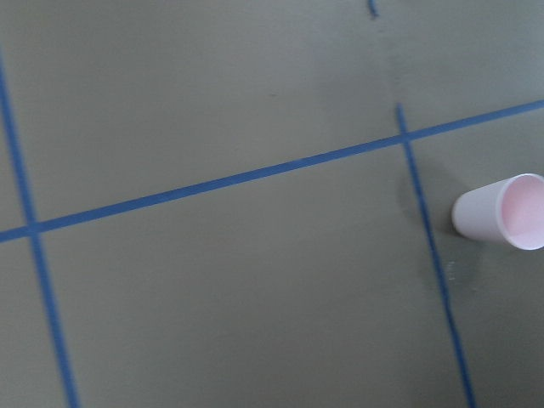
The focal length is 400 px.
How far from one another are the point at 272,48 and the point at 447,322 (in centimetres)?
33.8

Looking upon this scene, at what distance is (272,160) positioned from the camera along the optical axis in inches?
15.08

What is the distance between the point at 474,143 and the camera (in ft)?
1.43

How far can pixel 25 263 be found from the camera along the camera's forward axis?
1.087 ft

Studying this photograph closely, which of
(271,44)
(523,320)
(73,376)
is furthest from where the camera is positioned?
(523,320)

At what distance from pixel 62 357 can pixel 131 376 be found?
6.0 centimetres

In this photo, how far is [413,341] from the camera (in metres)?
0.41

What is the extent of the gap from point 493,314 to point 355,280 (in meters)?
0.17

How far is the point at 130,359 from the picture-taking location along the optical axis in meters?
0.35

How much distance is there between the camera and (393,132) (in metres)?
0.41

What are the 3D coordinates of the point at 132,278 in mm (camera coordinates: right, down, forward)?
(-125, 64, 351)

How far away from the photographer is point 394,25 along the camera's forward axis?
0.42m

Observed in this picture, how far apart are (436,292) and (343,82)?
0.24m

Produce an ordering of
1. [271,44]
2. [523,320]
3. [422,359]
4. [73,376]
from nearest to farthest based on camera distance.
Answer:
[73,376] → [271,44] → [422,359] → [523,320]

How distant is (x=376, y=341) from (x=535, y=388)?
212 mm

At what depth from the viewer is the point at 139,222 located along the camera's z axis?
13.91 inches

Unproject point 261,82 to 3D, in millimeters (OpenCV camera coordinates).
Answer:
(-11, -120, 382)

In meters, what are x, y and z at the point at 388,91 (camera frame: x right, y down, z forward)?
(0.121, -0.120, 0.413)

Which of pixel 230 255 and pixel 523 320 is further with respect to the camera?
pixel 523 320

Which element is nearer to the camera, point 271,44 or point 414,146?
point 271,44

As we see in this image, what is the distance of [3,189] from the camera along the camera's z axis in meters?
0.33

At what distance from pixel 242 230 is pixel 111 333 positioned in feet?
0.48
